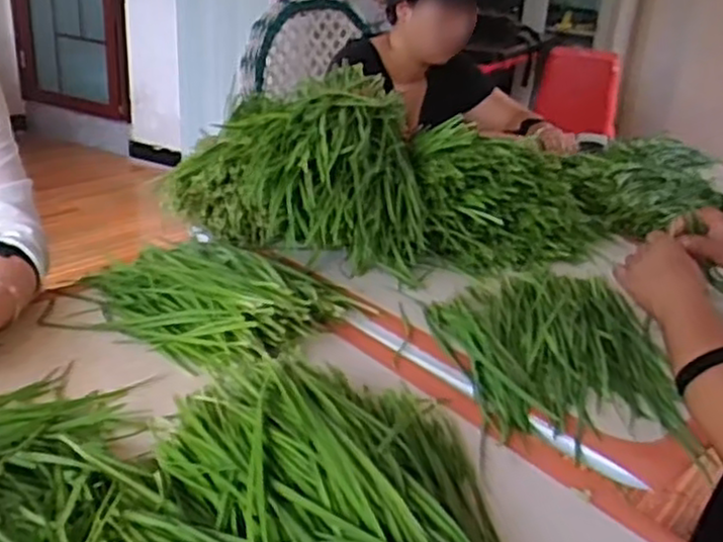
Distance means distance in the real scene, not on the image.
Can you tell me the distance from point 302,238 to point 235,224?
122 millimetres

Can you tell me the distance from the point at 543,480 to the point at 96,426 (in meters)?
0.398

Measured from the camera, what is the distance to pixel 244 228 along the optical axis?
1.058m

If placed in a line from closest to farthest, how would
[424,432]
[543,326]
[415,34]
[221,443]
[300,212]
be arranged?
[221,443], [424,432], [543,326], [300,212], [415,34]

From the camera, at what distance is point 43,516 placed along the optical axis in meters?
0.548

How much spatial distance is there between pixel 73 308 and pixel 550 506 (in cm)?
57.9

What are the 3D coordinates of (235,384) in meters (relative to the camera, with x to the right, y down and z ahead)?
(-0.109, 0.098, 0.645)

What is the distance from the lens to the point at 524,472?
26.19 inches

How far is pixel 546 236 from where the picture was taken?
1.077 meters

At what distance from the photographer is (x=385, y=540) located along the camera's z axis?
50.6 cm

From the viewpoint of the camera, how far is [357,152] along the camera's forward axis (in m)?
0.978

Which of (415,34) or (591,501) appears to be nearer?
(591,501)

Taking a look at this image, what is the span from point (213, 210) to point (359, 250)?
0.216 meters

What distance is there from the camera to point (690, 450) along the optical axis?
73.7 cm

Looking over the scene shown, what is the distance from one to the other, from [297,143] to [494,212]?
29.8 centimetres

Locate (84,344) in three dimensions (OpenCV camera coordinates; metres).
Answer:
(-0.303, 0.080, 0.809)

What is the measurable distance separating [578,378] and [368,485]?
0.352m

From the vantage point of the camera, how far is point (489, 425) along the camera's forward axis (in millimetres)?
727

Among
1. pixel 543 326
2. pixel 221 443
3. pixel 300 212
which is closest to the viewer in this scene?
pixel 221 443

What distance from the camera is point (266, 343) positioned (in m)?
0.780

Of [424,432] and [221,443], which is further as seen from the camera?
[424,432]

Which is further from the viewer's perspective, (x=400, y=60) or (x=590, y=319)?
(x=400, y=60)

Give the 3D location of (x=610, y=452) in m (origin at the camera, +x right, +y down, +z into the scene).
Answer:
(0.233, 0.170, 0.718)
